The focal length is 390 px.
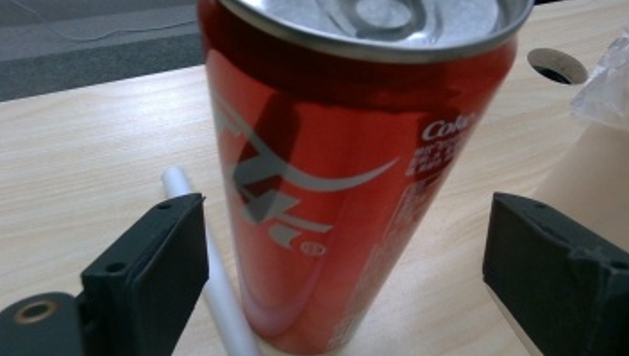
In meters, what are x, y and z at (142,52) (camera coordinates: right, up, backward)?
(-0.582, 0.422, -1.323)

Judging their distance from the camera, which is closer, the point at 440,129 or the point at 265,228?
the point at 440,129

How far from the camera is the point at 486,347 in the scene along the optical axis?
6.76 inches

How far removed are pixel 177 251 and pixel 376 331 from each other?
4.70 inches

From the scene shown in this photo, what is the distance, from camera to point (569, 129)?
0.273 meters

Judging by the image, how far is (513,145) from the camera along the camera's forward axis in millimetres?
257

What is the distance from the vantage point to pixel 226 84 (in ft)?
0.229

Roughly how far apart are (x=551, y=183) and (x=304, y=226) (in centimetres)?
11.0

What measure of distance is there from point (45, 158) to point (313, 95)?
0.212m

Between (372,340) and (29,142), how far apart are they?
21.4 centimetres

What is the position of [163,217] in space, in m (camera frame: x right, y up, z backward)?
(-0.033, -0.009, -0.084)

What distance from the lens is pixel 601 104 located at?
0.389 ft

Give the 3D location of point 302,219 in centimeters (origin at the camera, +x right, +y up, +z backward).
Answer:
(-0.3, -0.9, -8.6)

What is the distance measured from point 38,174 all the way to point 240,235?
0.563 ft

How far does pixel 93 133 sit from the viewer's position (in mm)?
228

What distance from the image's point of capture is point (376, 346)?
168mm

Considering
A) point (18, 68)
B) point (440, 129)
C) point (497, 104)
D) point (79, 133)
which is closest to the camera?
point (440, 129)

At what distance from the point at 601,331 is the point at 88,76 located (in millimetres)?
1427

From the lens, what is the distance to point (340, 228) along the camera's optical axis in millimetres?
87

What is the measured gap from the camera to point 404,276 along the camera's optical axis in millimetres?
190

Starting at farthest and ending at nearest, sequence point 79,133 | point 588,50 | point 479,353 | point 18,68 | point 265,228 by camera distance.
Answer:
point 18,68 > point 588,50 > point 79,133 > point 479,353 > point 265,228

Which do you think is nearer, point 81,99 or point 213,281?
point 213,281

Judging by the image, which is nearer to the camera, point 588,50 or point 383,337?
point 383,337
